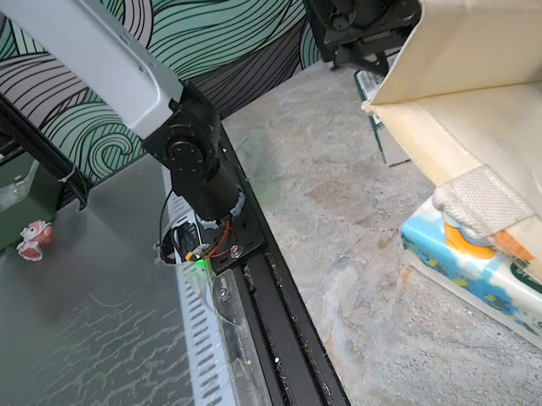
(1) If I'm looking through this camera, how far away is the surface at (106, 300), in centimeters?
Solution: 47.0 centimeters
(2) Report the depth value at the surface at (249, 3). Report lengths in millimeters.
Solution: 663 millimeters
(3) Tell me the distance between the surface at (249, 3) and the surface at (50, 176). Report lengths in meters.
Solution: 0.498 meters
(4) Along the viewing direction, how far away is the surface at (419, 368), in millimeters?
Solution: 259 millimeters
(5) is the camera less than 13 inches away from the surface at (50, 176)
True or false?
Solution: false
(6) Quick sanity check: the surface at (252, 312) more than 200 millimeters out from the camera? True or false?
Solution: true
